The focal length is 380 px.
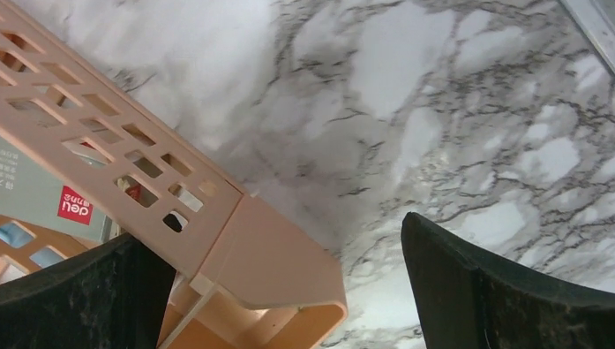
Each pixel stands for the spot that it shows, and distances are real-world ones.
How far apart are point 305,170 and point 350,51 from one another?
6.2 cm

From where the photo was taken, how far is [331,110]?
189 mm

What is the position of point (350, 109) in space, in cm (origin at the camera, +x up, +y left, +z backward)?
(3.2, -2.1, -18.9)

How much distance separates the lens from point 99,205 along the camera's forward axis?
0.107 m

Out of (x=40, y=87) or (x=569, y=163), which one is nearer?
(x=40, y=87)

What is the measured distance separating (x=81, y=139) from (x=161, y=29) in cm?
7.7

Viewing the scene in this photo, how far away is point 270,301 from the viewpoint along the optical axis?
0.125 meters

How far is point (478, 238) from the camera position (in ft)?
0.677

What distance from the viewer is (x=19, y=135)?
0.350 feet

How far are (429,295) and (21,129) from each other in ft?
0.428

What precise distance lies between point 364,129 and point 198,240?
0.101m

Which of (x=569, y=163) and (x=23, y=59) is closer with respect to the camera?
(x=23, y=59)

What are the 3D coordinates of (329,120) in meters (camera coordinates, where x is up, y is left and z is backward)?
(0.027, -0.011, -0.190)

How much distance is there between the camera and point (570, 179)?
0.648 ft

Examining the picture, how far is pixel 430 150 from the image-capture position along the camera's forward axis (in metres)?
0.194

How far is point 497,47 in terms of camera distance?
18.1cm

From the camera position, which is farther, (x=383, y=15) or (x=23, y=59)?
(x=383, y=15)

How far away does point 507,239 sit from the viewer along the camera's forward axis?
8.13 inches

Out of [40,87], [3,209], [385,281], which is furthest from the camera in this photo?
[385,281]

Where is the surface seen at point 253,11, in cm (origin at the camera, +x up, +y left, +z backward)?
(7.6, 2.5, -17.7)

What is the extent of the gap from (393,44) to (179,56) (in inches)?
4.04

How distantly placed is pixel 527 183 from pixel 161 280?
18.0 centimetres

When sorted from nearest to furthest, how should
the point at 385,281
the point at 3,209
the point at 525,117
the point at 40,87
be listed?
1. the point at 40,87
2. the point at 3,209
3. the point at 525,117
4. the point at 385,281
